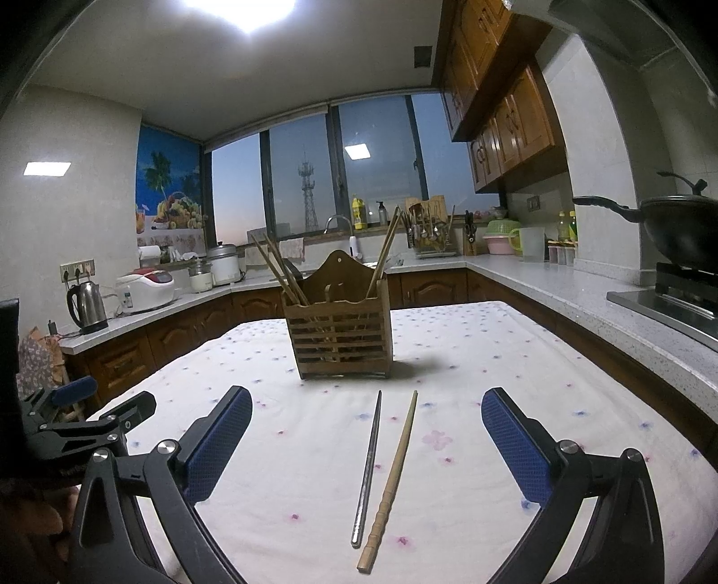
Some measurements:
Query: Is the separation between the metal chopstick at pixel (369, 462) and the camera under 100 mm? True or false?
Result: false
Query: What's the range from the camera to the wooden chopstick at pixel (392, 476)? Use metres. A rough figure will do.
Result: About 0.20 m.
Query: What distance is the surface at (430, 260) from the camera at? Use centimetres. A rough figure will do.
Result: About 161 cm.
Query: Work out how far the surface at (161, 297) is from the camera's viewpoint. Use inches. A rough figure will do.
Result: Close to 44 in.
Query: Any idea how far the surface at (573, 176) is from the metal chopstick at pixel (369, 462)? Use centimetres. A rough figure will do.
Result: Just about 103 cm.
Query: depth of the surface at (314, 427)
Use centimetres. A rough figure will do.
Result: It's roughly 28 cm from the lens.
